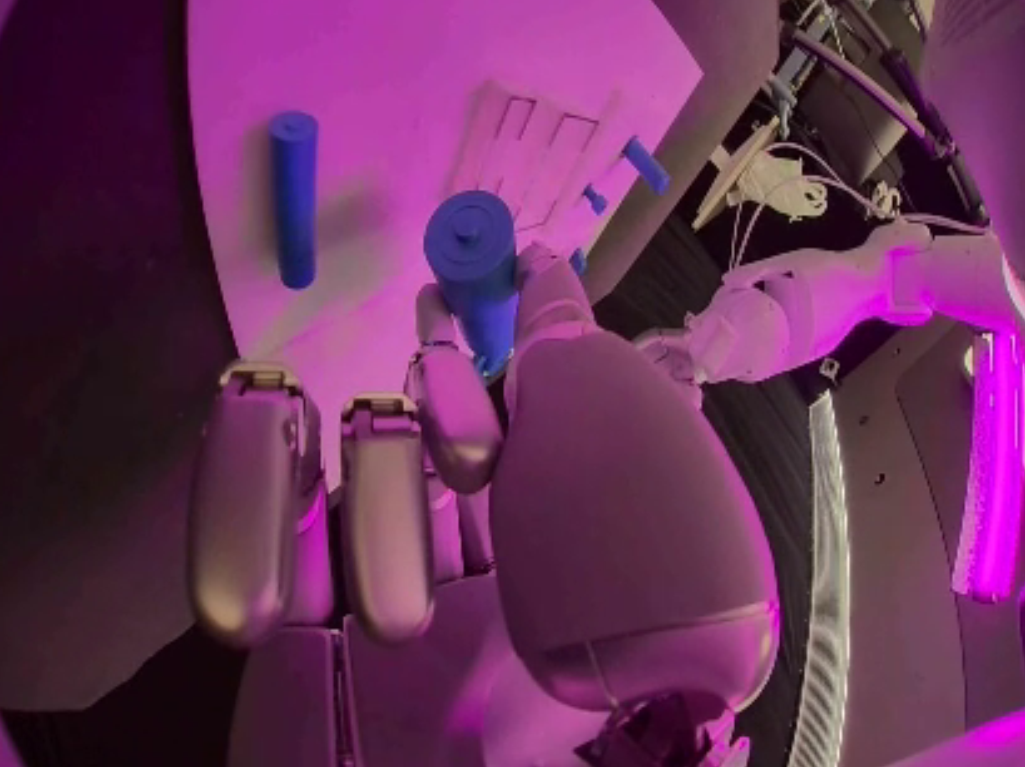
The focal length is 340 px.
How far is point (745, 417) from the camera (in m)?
1.598
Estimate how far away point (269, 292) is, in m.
0.111
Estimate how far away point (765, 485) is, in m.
1.449
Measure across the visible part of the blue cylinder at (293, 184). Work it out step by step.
True size ≈ 4.7 cm
Endpoints: (293, 111), (293, 286)
Size in the image = 286 − 111 = 175 px
